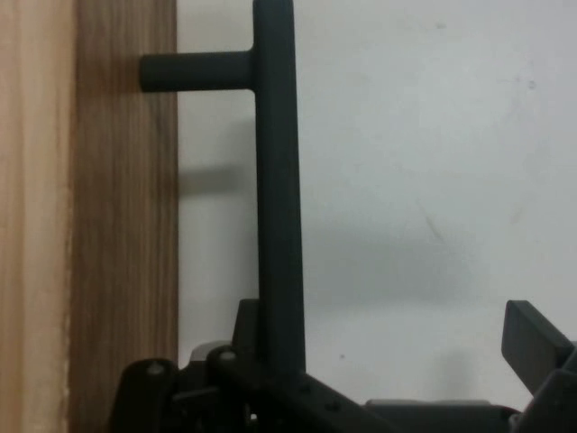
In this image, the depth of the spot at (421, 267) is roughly 249 mm.
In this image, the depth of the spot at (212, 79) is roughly 166 mm.
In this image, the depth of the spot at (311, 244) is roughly 254 mm.
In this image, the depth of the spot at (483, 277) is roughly 247 mm.
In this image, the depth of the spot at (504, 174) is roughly 253 mm.
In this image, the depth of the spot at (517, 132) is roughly 255 mm.
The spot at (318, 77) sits 265 mm from the camera.
